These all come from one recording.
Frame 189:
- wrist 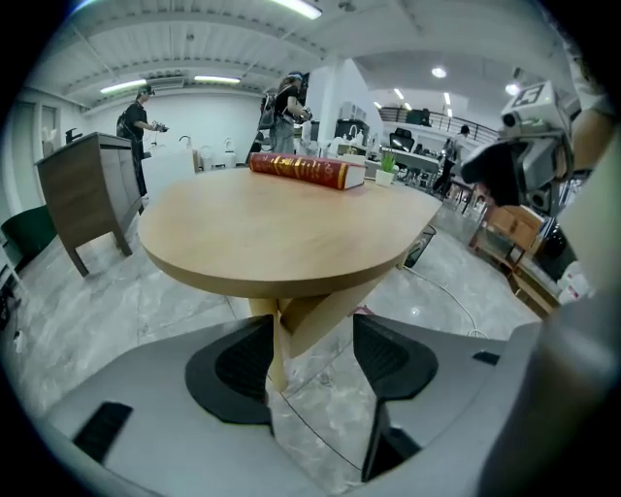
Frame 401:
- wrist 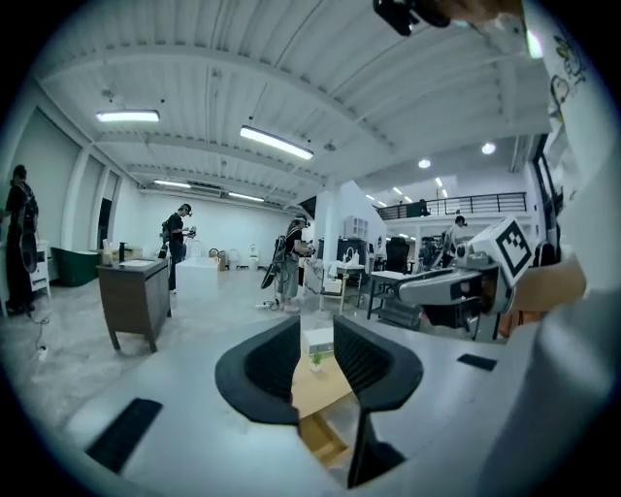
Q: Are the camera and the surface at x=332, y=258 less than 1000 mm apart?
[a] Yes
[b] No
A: b
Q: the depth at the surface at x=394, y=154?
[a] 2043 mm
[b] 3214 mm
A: a
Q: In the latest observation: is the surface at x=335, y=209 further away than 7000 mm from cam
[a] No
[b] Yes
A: a
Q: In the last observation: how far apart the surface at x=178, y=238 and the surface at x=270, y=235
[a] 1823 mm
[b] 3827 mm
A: b
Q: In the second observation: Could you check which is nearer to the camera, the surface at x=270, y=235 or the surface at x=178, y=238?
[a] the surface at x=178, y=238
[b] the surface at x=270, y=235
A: a
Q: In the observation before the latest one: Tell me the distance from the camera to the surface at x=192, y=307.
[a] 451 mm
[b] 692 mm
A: a
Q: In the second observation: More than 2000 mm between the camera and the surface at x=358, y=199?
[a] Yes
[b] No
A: a
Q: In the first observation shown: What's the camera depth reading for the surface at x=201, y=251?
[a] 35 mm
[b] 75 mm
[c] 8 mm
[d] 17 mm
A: b
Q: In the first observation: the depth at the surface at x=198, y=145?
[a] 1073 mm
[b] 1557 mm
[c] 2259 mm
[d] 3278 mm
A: d
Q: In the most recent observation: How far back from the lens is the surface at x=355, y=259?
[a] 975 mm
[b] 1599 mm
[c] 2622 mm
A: c
